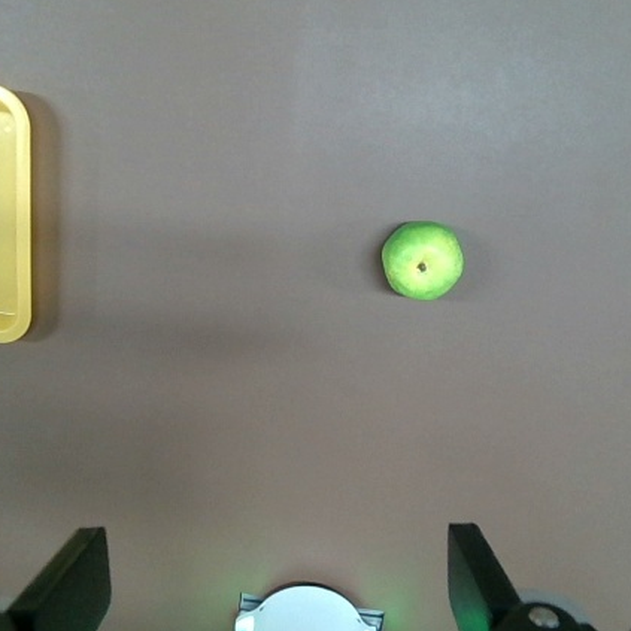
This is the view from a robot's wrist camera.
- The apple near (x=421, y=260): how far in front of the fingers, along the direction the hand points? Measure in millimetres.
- That'd be 394 millimetres.
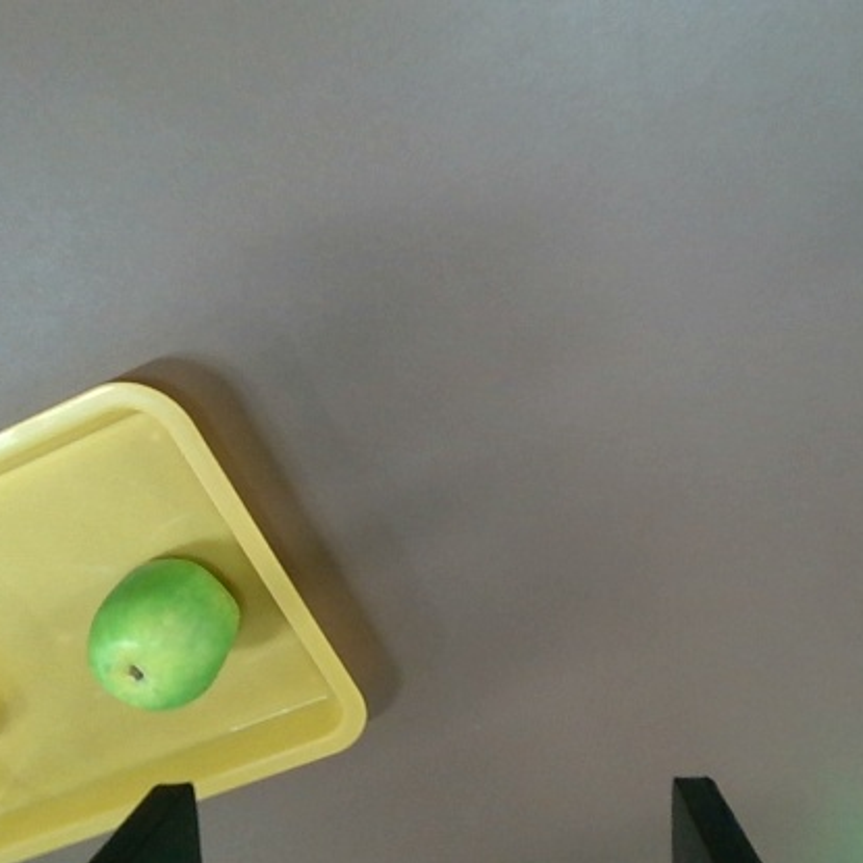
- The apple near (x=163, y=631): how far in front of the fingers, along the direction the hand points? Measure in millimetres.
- That'd be 261 millimetres.
